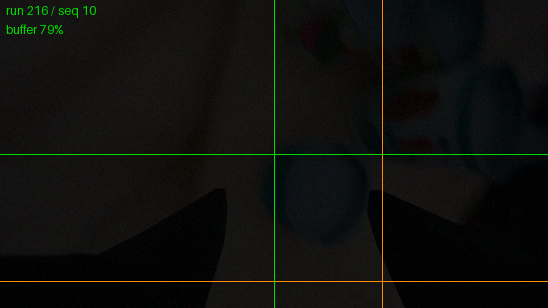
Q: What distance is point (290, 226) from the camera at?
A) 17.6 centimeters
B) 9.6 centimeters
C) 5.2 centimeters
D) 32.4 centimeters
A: A)
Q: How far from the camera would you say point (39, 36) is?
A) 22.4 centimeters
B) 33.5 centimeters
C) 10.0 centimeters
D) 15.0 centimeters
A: D)
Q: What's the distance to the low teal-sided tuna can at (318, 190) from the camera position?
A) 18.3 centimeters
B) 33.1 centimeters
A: A)
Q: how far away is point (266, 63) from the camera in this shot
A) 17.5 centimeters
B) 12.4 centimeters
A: A)
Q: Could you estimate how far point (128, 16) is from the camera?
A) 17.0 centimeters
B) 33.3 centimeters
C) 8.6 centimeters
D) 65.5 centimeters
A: A)
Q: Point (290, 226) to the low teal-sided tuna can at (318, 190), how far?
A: 3.0 centimeters.
